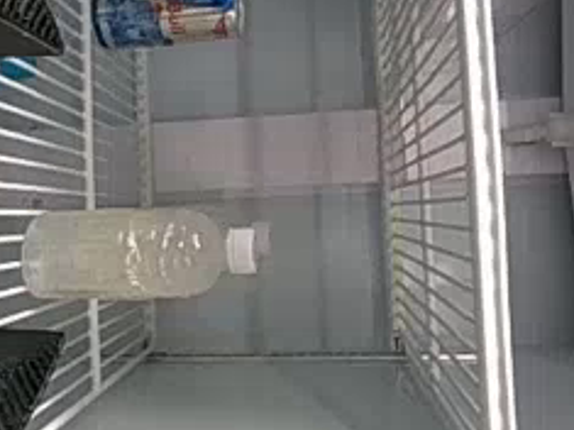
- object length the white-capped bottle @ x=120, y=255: 0.157 m
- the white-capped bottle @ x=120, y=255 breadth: 0.055 m
